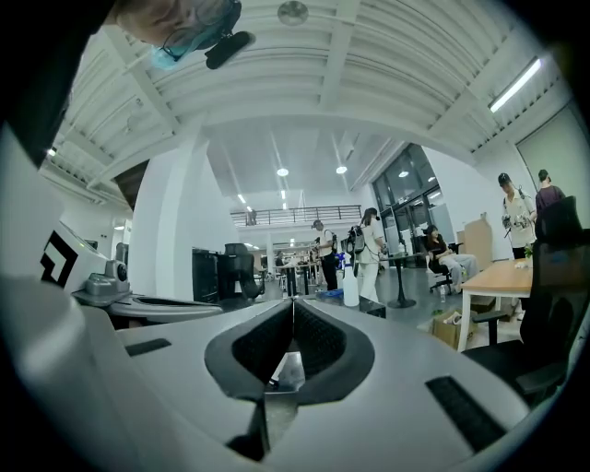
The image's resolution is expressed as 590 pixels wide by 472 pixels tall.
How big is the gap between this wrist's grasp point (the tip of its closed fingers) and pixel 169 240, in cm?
127.1

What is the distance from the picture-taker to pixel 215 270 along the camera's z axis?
171.2cm

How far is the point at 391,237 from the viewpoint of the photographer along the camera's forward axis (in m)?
5.574

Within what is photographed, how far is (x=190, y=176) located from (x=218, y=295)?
1.500 m

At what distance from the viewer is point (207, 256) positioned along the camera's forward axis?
156.9 cm

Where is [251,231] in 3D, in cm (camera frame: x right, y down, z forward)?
(-211.0, -5.1, 645.3)

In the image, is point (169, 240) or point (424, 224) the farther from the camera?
point (424, 224)

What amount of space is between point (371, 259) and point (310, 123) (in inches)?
72.93

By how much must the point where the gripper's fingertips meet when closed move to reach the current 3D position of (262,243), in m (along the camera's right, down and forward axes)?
(-1.557, 0.463, 6.326)

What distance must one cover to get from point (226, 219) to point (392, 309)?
4.363m

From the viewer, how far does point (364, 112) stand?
4.303ft

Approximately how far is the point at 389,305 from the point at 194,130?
3458 millimetres

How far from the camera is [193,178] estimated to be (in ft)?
3.759

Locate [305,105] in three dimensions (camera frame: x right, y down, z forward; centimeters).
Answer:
(11.8, -147.6, 127.4)

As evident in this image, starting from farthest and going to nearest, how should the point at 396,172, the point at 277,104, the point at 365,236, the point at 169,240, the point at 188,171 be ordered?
the point at 396,172, the point at 365,236, the point at 277,104, the point at 188,171, the point at 169,240

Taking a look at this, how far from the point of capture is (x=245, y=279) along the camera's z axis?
177.0 cm

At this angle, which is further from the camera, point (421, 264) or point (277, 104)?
point (421, 264)

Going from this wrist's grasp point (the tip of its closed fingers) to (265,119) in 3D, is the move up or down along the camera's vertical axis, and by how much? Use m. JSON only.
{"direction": "up", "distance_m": 1.319}

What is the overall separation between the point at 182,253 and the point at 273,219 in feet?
19.104

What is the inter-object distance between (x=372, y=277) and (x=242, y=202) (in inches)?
263.33

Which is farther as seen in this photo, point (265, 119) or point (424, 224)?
point (424, 224)

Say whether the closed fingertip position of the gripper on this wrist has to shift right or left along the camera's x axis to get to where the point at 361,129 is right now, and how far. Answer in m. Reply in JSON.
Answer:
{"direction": "right", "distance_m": 0.866}

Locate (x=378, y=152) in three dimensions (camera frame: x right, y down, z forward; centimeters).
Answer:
(337.5, -327.2, 470.4)

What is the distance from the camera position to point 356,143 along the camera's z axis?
191.50 inches

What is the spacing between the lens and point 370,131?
4.823 feet

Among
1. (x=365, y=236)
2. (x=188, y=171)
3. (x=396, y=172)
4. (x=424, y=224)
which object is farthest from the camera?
(x=396, y=172)

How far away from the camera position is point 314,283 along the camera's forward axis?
4.581 metres
